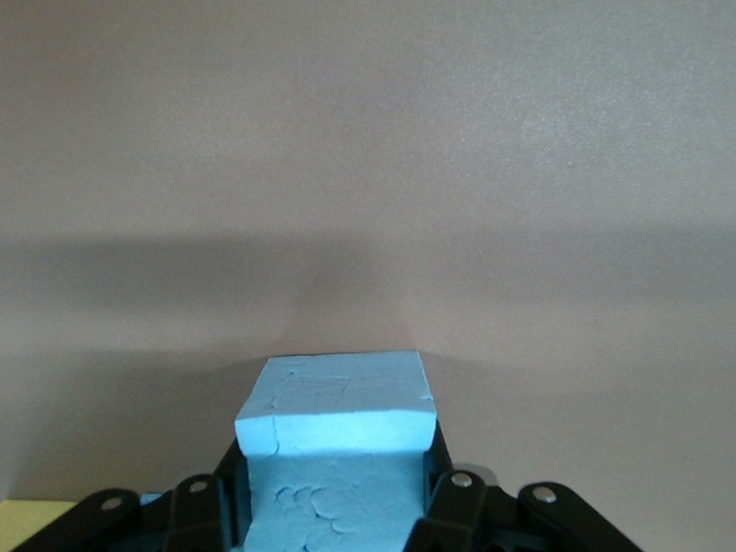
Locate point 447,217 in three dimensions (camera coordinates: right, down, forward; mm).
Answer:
(30, -23, 172)

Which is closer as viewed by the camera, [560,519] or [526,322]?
[560,519]

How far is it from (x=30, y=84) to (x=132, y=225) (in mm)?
62

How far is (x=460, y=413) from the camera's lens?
0.618ft

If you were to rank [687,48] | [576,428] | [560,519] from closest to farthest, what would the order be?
[560,519], [687,48], [576,428]

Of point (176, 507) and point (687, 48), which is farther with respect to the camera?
point (687, 48)

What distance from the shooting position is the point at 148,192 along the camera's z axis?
0.563 feet

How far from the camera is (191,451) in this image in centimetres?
19.3

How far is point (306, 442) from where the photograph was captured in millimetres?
133

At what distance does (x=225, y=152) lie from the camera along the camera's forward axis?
168 millimetres

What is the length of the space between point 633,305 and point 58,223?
0.232m

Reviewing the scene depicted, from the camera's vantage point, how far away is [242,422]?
13.0 centimetres

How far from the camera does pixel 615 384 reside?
0.186 m

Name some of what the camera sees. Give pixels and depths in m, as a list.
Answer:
- light blue foam cube (336, 429): 0.132 m

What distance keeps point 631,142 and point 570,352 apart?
0.280 feet

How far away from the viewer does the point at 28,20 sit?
0.527 ft

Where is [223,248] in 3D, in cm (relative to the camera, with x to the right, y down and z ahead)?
(-5.8, -1.1, 17.5)

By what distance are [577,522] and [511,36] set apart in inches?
6.10
